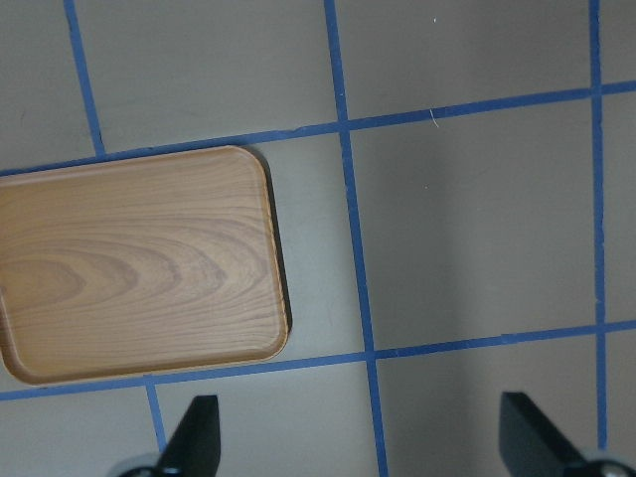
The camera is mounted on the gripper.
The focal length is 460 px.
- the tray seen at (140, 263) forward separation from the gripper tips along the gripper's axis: 316 millimeters
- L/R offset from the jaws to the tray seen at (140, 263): left: 199 millimeters
